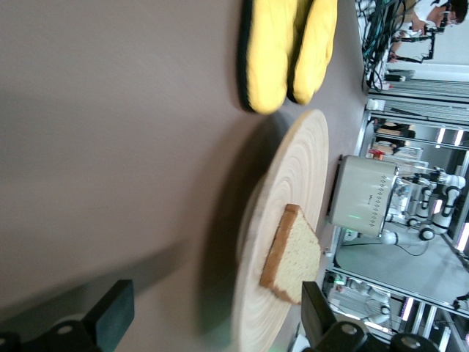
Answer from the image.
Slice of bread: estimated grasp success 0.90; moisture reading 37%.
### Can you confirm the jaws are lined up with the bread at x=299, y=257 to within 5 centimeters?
No.

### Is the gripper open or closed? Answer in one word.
Open

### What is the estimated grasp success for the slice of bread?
It is 0.90.

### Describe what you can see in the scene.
A slice of bread rests on a round, pale wooden plate on a plain brownish-grey table, with padded yellow items nearby and black gripper fingers at the edge of the view. Beyond the table is a lab-like room with a pale boxy appliance, white robot arms, metal framing, cables and bright lights. The whole view appears turned on its side.

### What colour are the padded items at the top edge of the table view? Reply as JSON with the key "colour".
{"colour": "yellow"}

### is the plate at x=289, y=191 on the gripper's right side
Yes.

